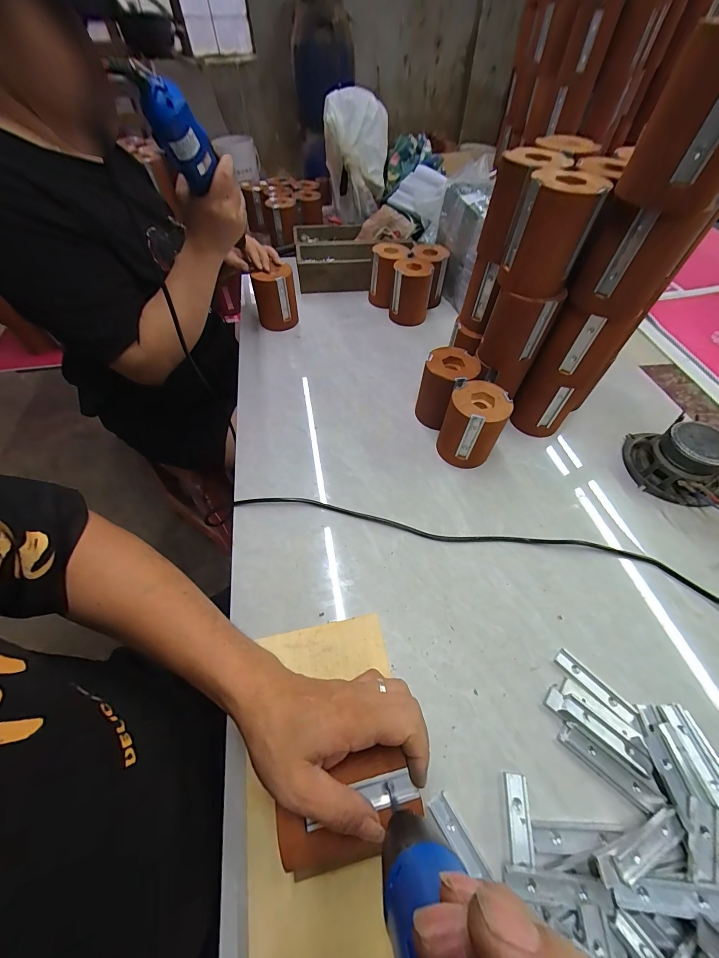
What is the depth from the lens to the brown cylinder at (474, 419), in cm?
48.2
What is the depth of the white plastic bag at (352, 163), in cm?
78.2
